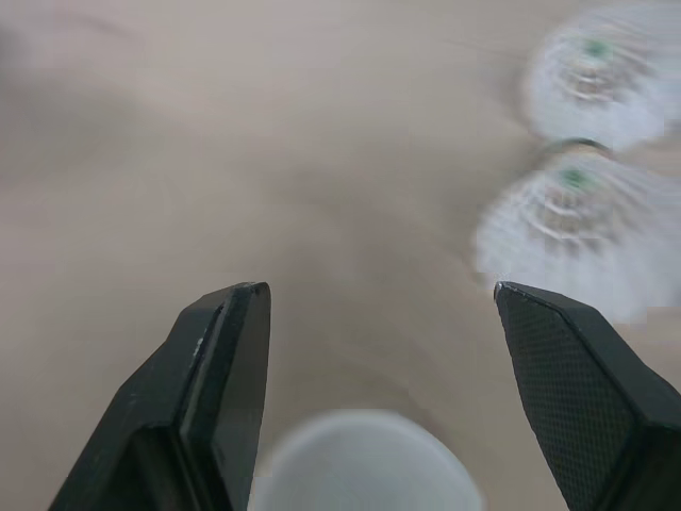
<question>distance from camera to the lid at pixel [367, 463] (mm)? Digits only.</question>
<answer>110</answer>
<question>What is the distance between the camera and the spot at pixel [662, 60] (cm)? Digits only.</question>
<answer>19.1</answer>
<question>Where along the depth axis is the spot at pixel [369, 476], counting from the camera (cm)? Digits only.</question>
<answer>10.8</answer>
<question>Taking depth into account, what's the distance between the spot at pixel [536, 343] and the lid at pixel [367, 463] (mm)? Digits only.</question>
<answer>57</answer>
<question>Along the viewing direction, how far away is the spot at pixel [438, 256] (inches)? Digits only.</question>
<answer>6.1</answer>
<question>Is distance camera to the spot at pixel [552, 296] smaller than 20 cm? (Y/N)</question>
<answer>Y</answer>
